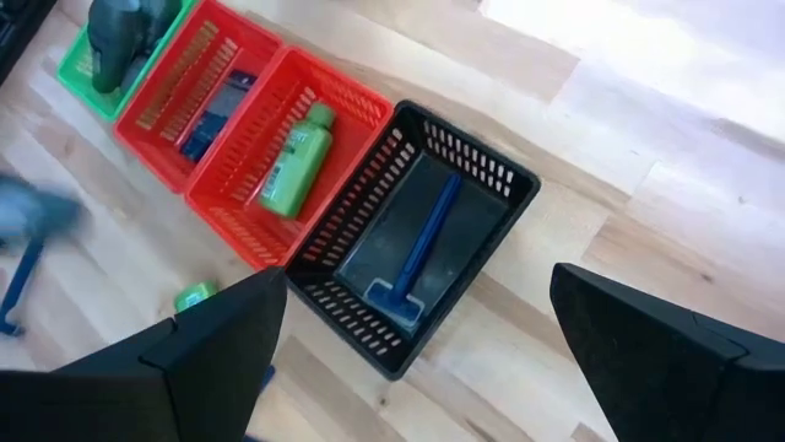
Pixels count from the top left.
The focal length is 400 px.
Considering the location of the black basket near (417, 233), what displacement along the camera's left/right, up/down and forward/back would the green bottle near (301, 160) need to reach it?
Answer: right 9 cm; down 6 cm; back 2 cm
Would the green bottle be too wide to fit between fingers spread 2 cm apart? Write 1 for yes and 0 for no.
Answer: 1
